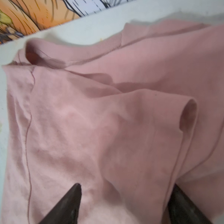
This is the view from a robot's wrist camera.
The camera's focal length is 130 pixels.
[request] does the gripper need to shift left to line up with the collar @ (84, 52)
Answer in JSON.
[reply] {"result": true}
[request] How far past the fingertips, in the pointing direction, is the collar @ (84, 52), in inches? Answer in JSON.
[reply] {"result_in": 4.0}
